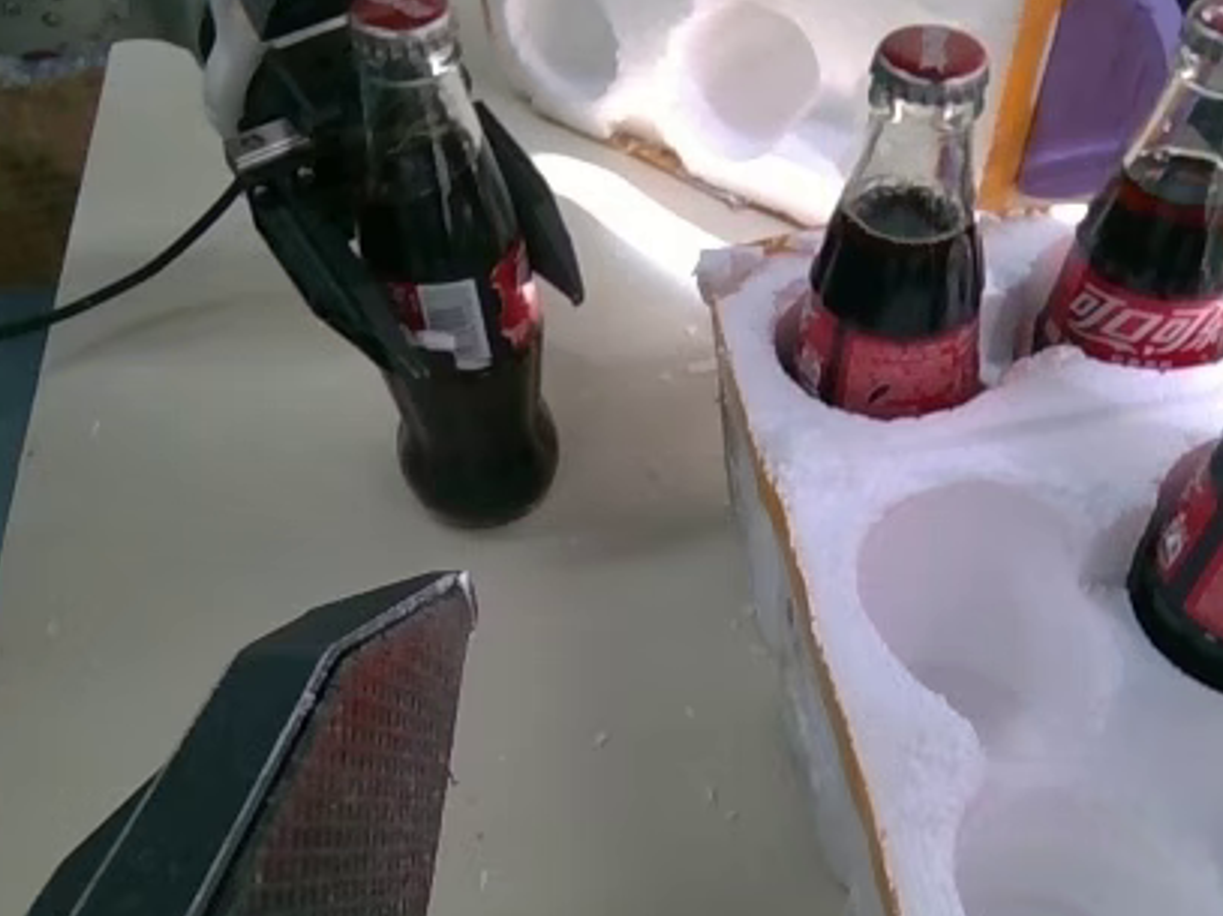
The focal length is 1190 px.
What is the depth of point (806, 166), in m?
0.492
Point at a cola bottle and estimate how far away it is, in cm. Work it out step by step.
Position in the image: (440, 238)
Endpoints: (369, 269), (520, 240)
Size in the image = √((520 − 369)² + (269 − 240)²) = 154 px
True size ≈ 4.5 cm
Distance from the camera = focal length × true size / size in the image = 1190 × 4.5 / 154 = 34.8 cm
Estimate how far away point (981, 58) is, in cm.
28.5
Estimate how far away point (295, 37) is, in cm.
31.6
